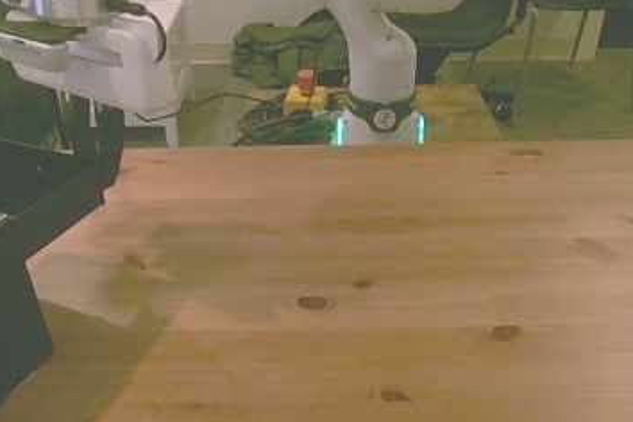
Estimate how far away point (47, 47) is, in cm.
66.8
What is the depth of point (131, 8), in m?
0.600
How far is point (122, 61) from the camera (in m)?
0.611
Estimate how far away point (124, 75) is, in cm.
61.5
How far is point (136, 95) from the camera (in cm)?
61.4
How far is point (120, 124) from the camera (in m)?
0.680
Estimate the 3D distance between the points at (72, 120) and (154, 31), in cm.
15.7
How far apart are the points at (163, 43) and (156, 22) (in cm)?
2.7
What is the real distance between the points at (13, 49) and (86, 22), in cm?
12.3
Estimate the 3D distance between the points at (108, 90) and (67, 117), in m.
0.087
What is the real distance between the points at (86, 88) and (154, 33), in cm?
10.1
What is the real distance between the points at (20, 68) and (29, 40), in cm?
3.6
